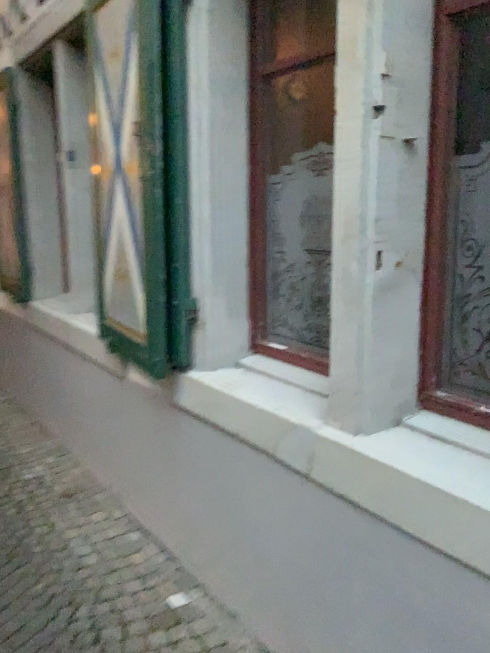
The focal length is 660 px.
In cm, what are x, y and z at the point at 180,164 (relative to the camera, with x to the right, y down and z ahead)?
(-22, -55, 221)

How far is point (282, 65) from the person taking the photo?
234cm

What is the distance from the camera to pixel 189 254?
7.46 feet

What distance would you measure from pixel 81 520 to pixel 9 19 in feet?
9.69

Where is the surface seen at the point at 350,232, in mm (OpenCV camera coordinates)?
(256, -228, 1593)

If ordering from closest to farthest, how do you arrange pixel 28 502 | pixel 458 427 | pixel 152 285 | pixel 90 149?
1. pixel 458 427
2. pixel 152 285
3. pixel 90 149
4. pixel 28 502

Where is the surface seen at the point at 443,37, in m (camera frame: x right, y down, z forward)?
(0.48, -0.70, 1.58)

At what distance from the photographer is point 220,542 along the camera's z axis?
224 centimetres

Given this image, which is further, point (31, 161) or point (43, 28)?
point (31, 161)

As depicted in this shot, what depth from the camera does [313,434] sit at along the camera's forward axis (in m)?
1.72

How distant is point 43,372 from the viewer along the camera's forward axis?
4.02 m

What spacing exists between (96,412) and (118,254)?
1018 mm

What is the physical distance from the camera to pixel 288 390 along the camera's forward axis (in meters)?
2.06

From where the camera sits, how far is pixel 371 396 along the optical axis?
166 centimetres

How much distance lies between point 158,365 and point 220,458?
41 cm

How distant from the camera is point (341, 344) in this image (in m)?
1.65

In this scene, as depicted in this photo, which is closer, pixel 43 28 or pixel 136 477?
pixel 136 477

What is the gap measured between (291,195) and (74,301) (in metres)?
2.10

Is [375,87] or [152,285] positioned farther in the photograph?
[152,285]

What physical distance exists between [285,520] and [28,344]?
9.88ft

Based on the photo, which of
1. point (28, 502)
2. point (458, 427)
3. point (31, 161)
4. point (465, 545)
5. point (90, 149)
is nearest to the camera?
point (465, 545)

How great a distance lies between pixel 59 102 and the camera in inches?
139

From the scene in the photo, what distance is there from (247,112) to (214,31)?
0.95 ft
